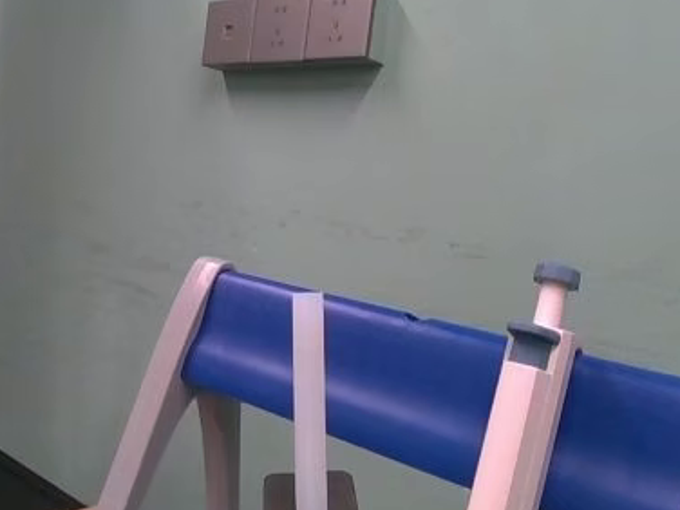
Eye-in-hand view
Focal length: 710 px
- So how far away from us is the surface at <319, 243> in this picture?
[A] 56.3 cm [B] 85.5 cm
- B
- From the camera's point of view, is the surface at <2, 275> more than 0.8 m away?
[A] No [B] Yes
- B
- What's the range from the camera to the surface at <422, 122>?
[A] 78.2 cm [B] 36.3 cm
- A
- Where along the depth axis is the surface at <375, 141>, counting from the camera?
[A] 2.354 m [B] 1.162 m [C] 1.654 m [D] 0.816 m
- D
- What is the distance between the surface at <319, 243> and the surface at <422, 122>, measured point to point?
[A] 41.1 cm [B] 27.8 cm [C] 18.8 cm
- C
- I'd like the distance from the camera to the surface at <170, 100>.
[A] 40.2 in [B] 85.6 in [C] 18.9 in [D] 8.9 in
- A
